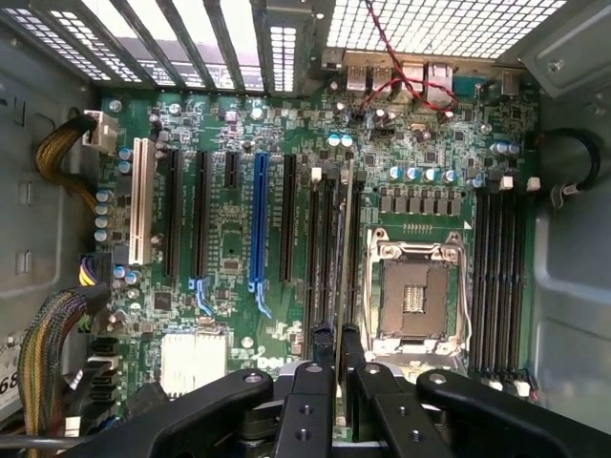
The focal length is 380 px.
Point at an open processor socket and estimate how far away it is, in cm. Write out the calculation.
Location: (412, 297)
Edge pixels: (416, 242), (416, 353)
Size in the image = 353 - 242 = 111 px
Physical size ≈ 8.2 cm
Depth = focal length * physical size / size in the image = 380 * 8.2 / 111 = 28.1 cm
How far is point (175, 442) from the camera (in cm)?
7.9
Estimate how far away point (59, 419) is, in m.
0.197
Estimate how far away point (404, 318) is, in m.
0.278
